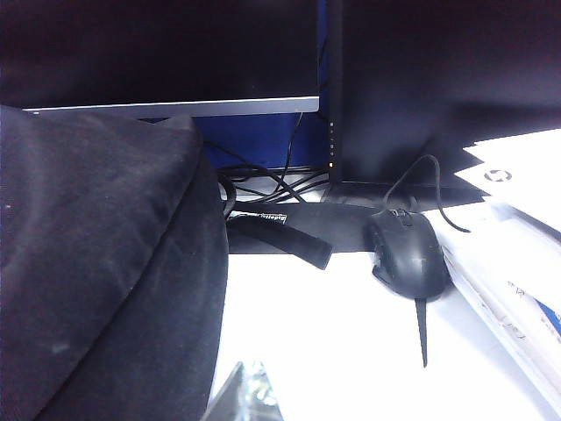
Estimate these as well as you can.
side offset from the fingertips to the black mouse at pixel (x=408, y=254): Right: 4.5 inches.
jaw tips to the black mouse at pixel (x=408, y=254) forward along the gripper's pointing direction: 8.7 inches.
